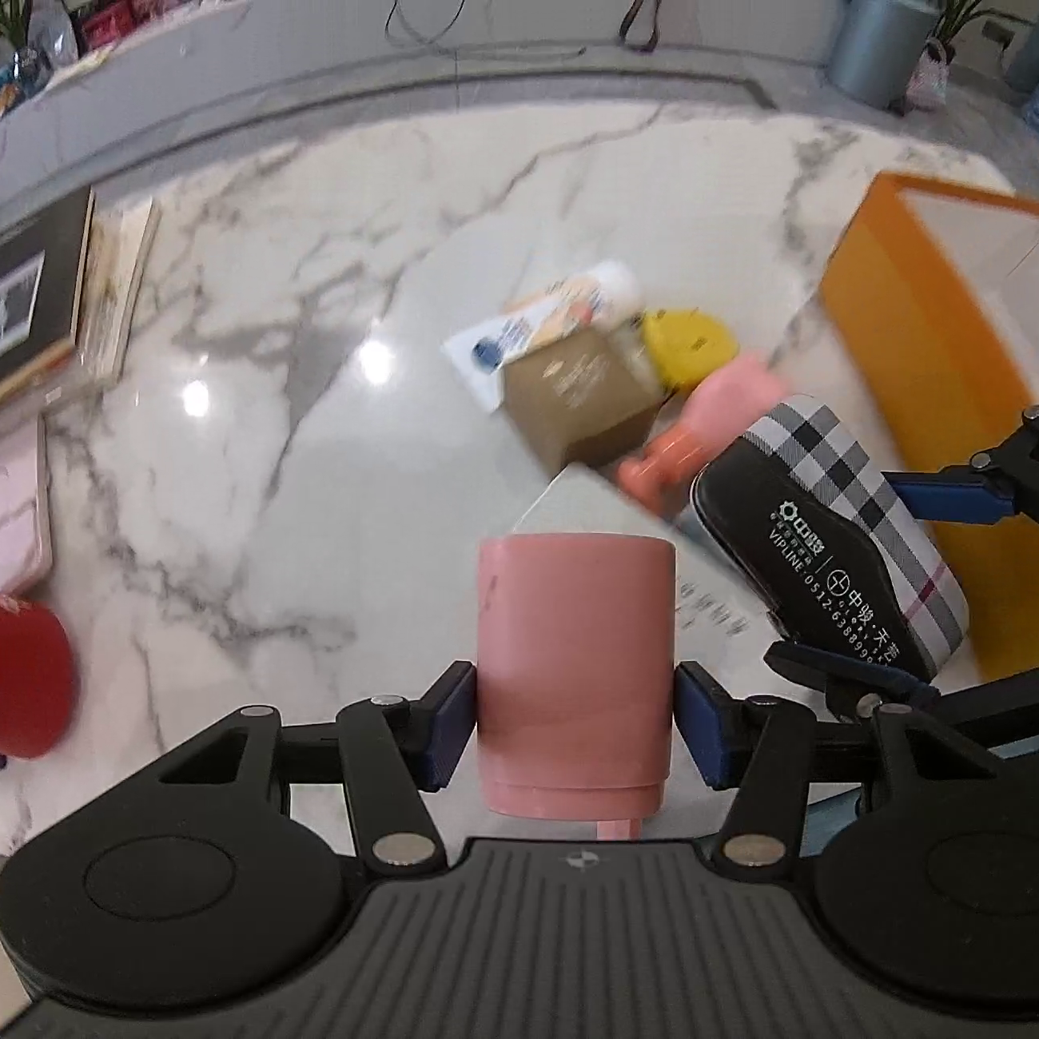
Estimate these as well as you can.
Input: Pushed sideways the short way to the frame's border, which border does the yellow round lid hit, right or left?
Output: right
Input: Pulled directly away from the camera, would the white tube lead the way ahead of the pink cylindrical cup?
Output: yes
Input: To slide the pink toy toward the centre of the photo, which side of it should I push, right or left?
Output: right
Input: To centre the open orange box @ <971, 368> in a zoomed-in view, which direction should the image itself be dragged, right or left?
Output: left
